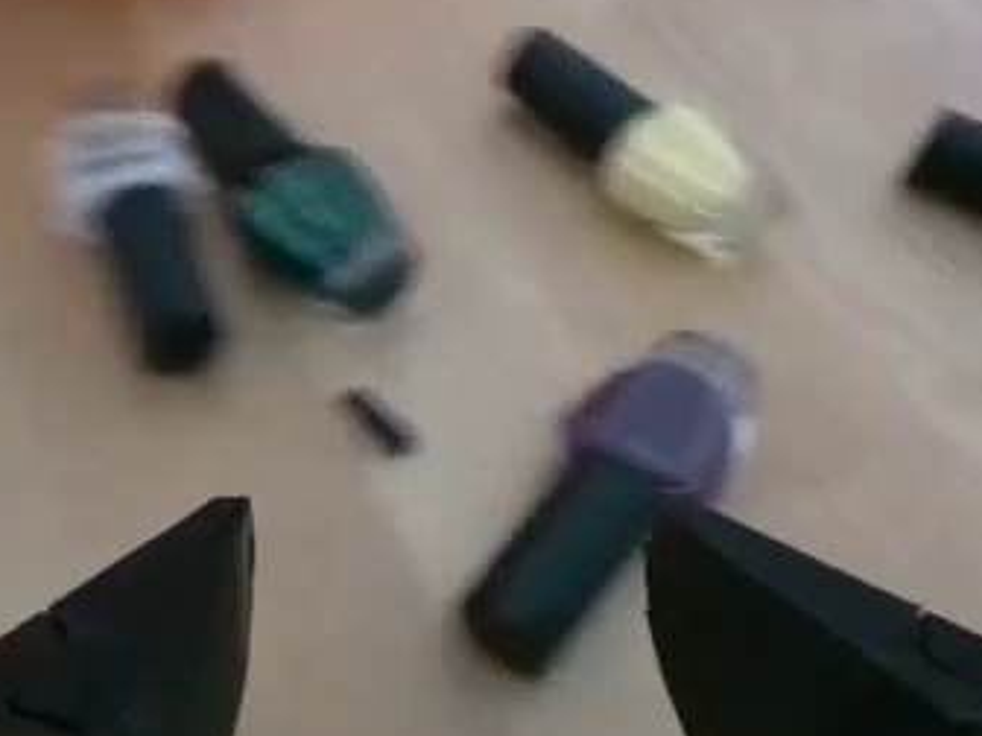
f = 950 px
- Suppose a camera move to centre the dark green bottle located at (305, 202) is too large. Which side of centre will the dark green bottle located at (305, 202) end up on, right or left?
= right
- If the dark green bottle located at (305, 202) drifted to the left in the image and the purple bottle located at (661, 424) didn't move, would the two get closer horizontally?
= no
